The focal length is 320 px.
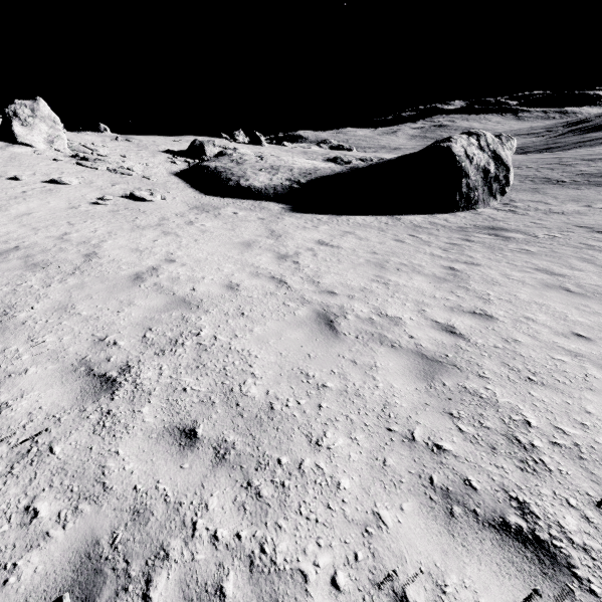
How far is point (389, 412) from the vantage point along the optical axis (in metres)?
3.36

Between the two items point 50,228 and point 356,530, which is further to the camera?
point 50,228

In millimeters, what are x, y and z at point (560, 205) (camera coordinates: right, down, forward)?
(17363, -6405, 21212)

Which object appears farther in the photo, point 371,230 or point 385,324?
point 371,230

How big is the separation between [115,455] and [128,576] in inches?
40.2

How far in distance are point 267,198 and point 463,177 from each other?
13194 millimetres

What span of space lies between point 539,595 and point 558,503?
845mm

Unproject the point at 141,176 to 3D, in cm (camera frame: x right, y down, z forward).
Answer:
(-1070, -836, 2161)

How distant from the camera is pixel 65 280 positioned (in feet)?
21.0

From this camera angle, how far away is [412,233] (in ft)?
46.6

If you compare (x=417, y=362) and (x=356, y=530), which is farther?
(x=417, y=362)

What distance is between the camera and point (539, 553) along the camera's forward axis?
2181mm

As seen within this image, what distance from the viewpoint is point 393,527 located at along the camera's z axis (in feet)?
7.61

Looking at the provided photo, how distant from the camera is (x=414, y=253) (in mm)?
10314

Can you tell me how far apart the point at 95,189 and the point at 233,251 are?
11.9 m

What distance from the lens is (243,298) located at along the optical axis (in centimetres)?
602

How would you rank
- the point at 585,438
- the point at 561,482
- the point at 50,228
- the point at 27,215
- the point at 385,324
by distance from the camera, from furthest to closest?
the point at 27,215, the point at 50,228, the point at 385,324, the point at 585,438, the point at 561,482

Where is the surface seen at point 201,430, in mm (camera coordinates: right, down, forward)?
(-945, 1231, 3087)

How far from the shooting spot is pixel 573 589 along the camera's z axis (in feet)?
6.37

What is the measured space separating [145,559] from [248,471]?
0.86 metres

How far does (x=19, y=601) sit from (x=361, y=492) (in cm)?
222

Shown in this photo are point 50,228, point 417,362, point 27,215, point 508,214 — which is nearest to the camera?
point 417,362

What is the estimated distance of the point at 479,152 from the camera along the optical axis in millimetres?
22296
